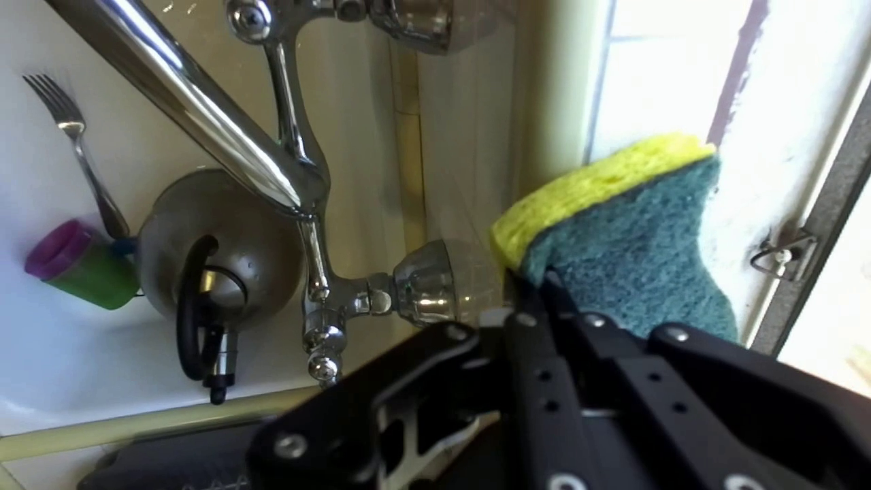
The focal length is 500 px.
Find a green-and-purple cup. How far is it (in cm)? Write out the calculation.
Position in the image: (102, 275)
Edges: (74, 296), (99, 232)
Size in pixels = sqrt((99 - 74)^2 + (296 - 232)^2) = 69 px
Physical size: about 7.8 cm
Distance = focal length * physical size / size in pixels = 500 * 7.8 / 69 = 56.5 cm
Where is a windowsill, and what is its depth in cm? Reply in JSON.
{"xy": [666, 75], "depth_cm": 15.1}
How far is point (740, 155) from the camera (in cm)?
21.9
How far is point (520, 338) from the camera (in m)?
0.12
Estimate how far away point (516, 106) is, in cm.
16.6
